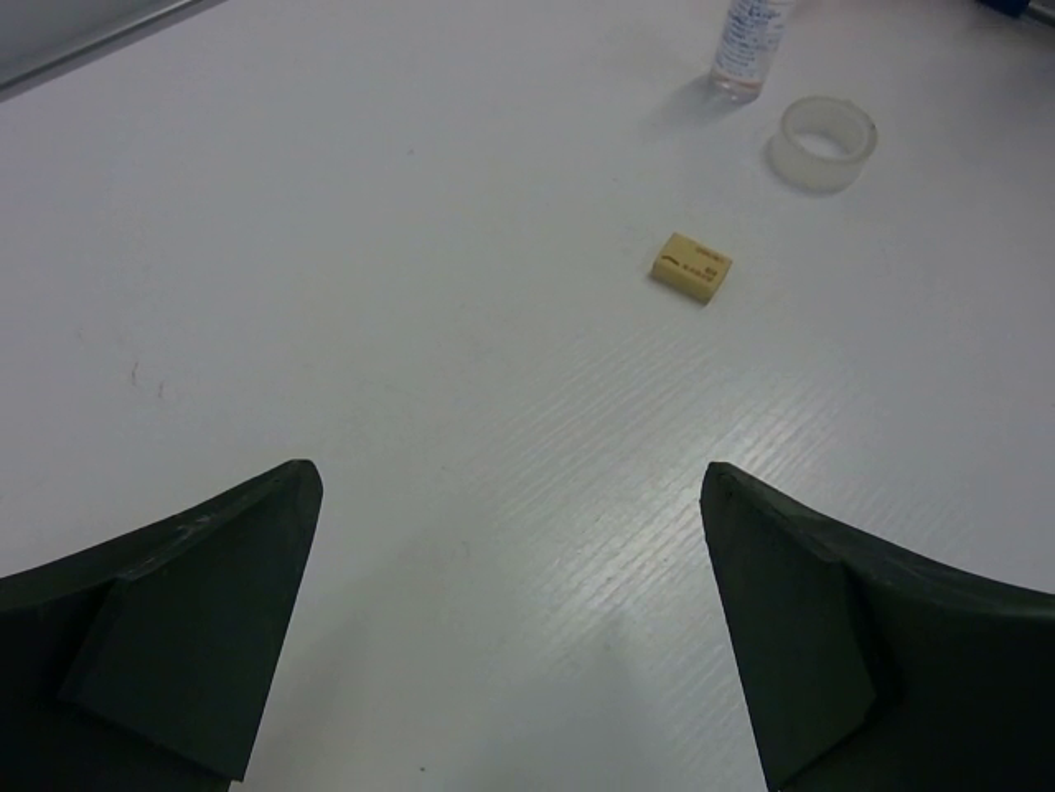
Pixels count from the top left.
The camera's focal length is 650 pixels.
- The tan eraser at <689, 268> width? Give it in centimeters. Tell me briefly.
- Maybe 3.2 centimeters.
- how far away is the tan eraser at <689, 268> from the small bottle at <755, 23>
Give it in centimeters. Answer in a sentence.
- It comes to 13.8 centimeters.
